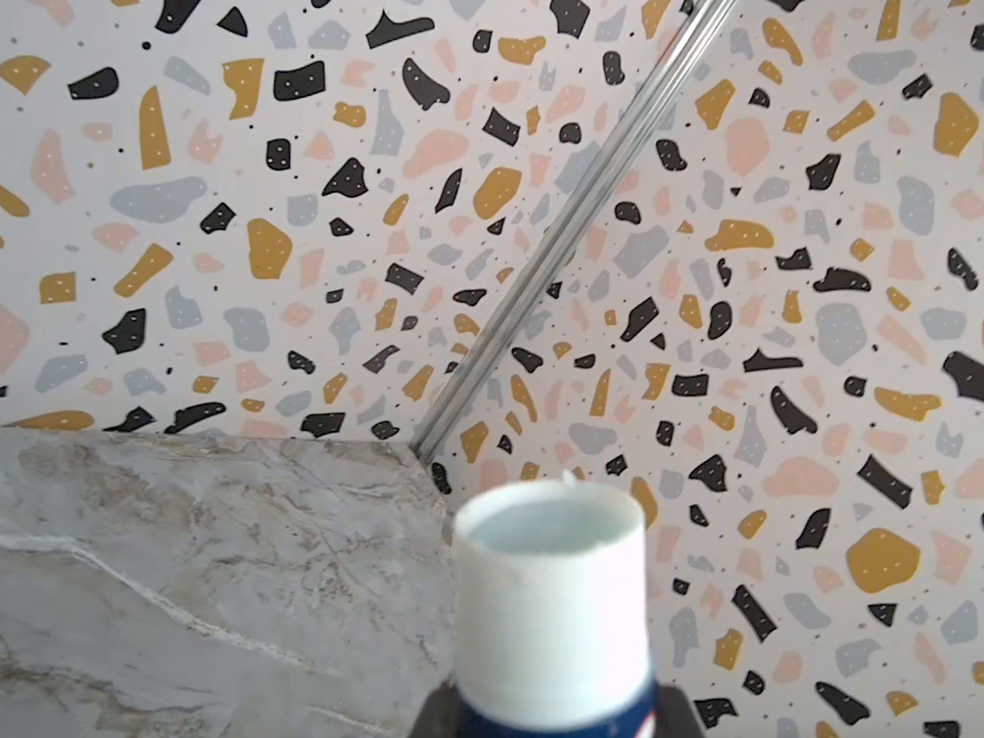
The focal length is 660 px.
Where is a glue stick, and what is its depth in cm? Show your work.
Position in the image: (555, 683)
Endpoints: (459, 696), (653, 694)
Apparent span = sqrt((653 - 459)^2 + (696 - 694)^2) = 194 px
Actual span: about 2.2 cm
Distance = focal length * actual span / apparent span = 660 * 2.2 / 194 = 7.5 cm
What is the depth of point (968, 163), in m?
0.65
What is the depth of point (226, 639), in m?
0.48
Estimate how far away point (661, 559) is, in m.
0.74
